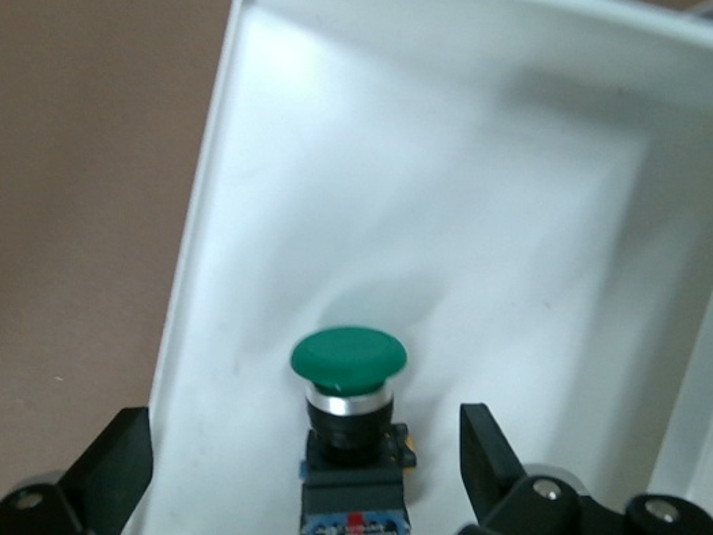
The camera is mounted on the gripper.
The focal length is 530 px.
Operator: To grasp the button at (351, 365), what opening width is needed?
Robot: 4.0 centimetres
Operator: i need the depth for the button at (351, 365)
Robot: 17.3 centimetres
